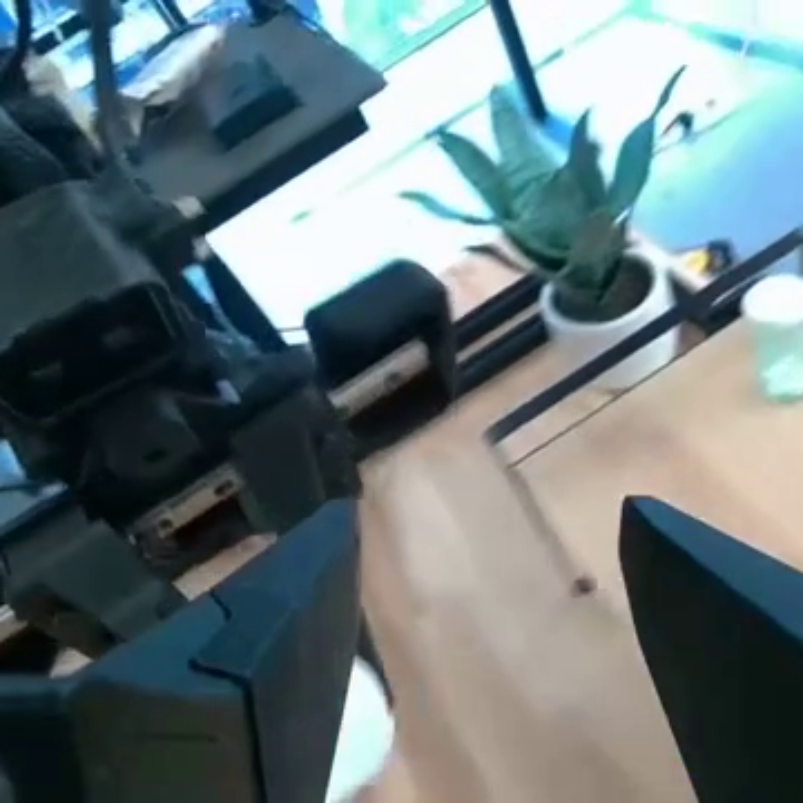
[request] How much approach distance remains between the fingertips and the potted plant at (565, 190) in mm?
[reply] 441 millimeters along the approach axis.
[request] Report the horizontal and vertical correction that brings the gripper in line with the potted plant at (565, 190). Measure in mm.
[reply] 81 millimeters to the right and 16 millimeters up to line up with the potted plant at (565, 190).
